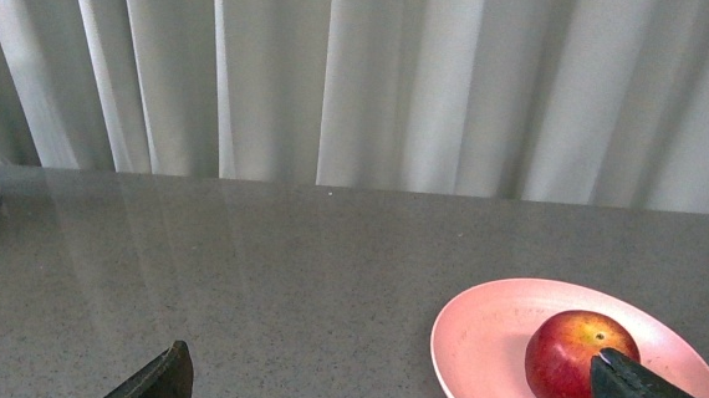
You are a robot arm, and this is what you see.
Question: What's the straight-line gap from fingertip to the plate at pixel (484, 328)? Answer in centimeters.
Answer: ~38.6 cm

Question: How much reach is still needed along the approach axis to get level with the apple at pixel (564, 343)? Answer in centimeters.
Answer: ~20.4 cm

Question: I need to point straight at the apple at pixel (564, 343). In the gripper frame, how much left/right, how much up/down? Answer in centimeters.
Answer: 15.4 cm right, 16.5 cm down

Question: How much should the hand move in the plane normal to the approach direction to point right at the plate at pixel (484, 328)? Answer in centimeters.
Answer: 12.6 cm right, 22.0 cm down

